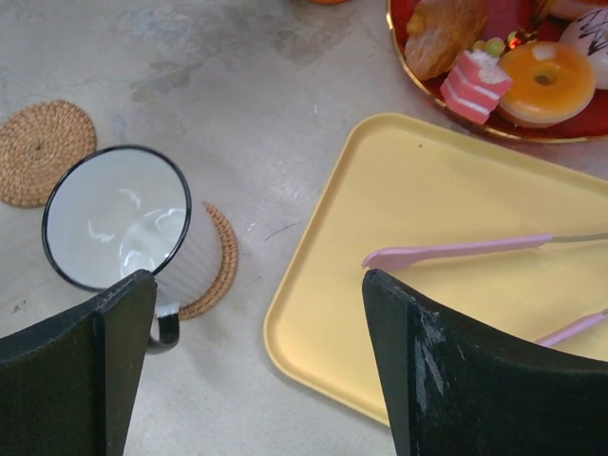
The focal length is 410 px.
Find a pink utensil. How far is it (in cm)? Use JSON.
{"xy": [393, 258], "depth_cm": 28.6}
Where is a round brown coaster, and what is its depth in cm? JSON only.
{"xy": [44, 138], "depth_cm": 37.7}
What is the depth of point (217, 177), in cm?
34.8
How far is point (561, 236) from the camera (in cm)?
29.7
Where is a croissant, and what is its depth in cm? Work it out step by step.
Pixel: (446, 23)
Edge pixels: (408, 40), (476, 40)
Apparent size = 476 - 408 = 68 px
True size: about 5.4 cm
Distance from the camera = focal length * true size / apparent size = 410 * 5.4 / 68 = 32.6 cm
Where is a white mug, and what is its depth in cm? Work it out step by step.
Pixel: (125, 220)
Edge pixels: (93, 291), (186, 180)
Apparent size = sqrt((186 - 93)^2 + (291 - 180)^2) = 145 px
True size: about 7.9 cm
Distance from the camera = focal length * true size / apparent size = 410 * 7.9 / 145 = 22.3 cm
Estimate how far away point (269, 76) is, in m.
0.374
